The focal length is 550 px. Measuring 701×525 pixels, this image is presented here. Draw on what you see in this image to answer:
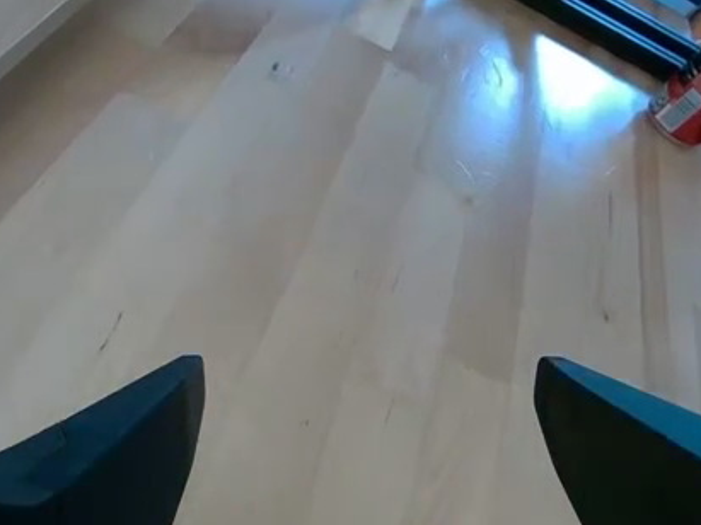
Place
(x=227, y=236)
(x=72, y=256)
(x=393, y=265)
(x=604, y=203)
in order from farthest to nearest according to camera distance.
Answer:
(x=604, y=203), (x=393, y=265), (x=227, y=236), (x=72, y=256)

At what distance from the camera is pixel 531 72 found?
0.51m

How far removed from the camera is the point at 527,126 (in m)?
0.47

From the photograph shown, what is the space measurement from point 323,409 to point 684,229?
0.37 meters

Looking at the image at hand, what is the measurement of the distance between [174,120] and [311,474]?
0.718 feet

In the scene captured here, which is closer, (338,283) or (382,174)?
(338,283)

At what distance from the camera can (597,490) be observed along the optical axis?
8.8 cm

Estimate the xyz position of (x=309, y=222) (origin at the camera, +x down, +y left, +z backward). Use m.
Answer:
(-0.023, 0.025, -0.327)

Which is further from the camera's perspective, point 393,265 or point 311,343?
point 393,265

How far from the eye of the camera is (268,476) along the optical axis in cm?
24.1

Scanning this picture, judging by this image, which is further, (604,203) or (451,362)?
(604,203)

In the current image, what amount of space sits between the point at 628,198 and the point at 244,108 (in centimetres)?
31.8

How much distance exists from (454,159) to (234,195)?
0.17 meters

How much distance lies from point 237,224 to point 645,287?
0.30 m

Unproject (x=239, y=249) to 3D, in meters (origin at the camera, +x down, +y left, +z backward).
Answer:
(-0.007, 0.061, -0.298)

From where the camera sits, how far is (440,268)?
34.7 centimetres

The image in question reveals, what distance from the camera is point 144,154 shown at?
0.31 metres

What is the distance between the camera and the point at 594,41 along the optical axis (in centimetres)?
59.2

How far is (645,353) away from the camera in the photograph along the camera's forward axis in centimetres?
37.7

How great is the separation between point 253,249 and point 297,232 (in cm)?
3.1

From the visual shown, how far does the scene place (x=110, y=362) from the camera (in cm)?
24.1

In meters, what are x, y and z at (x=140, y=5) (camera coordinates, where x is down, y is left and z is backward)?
(-0.174, 0.143, -0.371)

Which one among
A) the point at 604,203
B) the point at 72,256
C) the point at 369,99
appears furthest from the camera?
the point at 604,203
